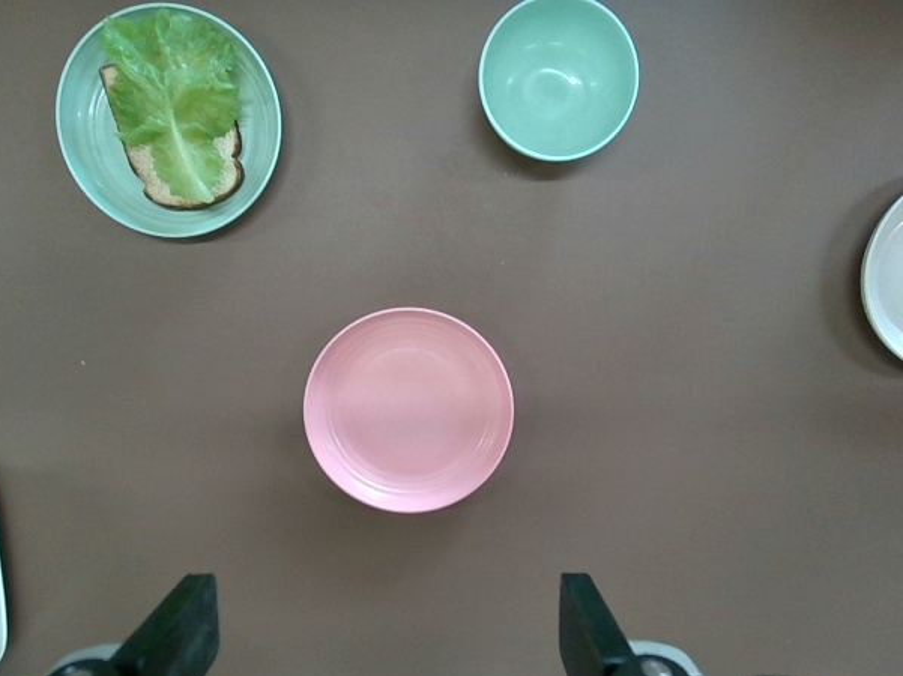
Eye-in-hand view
- Along the approach vector, what's the offset from the TCP to the pink plate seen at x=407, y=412, in cm?
- ~40.6 cm
